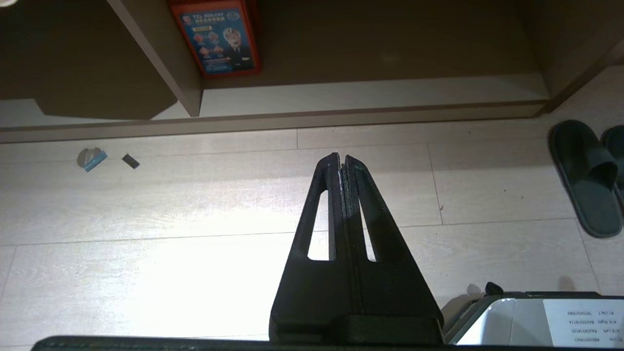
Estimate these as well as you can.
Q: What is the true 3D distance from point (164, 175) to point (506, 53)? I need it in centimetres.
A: 84.0 centimetres
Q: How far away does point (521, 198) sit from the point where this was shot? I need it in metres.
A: 0.692 metres
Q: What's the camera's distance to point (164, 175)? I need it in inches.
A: 28.7 inches
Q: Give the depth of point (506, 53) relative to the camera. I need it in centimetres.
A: 73.0 centimetres
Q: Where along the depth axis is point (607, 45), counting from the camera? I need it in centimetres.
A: 55.7 centimetres
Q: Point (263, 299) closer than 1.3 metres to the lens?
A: yes
